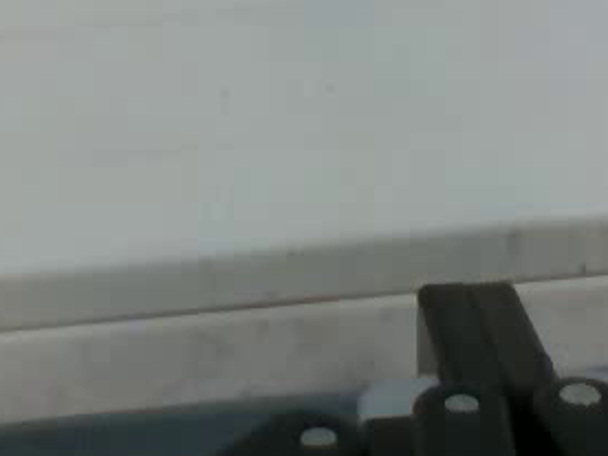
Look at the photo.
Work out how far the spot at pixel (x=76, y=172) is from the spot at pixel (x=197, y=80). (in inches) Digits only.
1.1

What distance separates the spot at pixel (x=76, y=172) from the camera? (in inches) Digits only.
8.8

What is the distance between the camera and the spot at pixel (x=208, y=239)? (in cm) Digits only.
21.4

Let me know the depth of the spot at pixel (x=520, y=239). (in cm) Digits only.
21.4

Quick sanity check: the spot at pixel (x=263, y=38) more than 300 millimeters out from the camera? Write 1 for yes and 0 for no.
0

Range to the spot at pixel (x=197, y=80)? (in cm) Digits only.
23.4

